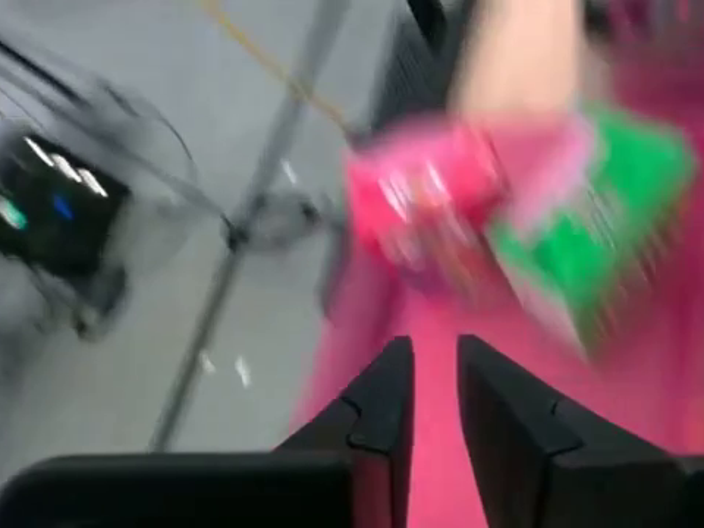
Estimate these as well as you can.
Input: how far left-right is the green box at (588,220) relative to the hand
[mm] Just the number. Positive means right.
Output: 70
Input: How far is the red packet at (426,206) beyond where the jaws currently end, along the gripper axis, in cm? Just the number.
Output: 10.5
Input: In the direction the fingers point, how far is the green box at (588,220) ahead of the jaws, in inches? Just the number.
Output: 3.5
